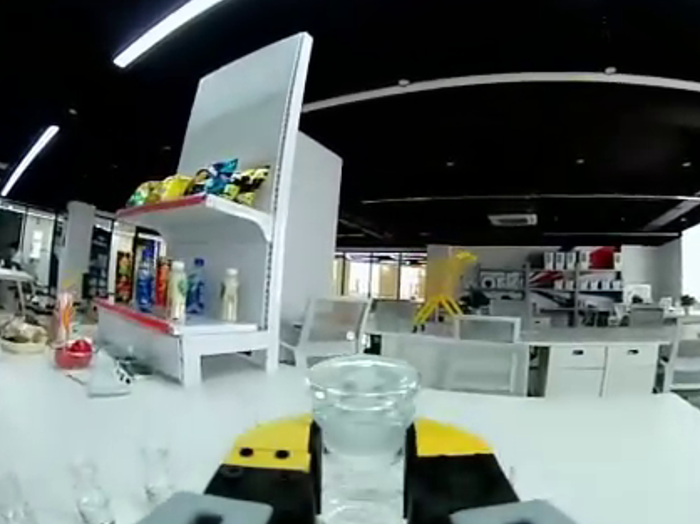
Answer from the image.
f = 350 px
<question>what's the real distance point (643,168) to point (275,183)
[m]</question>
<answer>Roughly 4.35 m</answer>
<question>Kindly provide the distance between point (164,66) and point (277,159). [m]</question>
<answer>Roughly 2.45 m</answer>
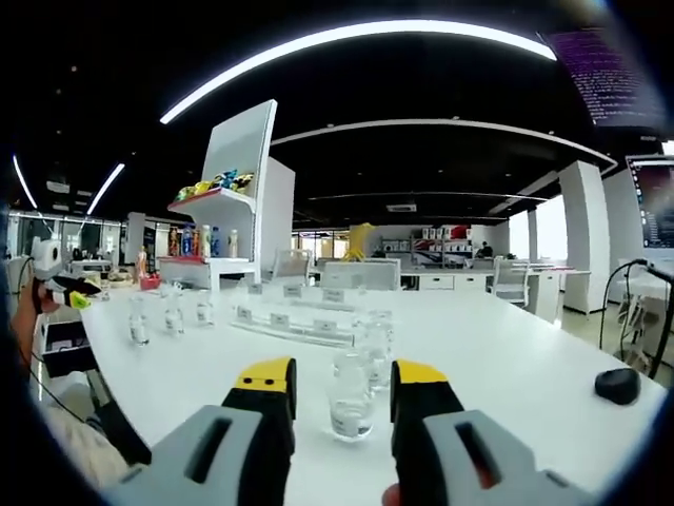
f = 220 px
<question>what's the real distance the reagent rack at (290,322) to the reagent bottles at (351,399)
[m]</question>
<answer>Roughly 0.33 m</answer>
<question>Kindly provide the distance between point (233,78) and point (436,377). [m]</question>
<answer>Roughly 2.38 m</answer>
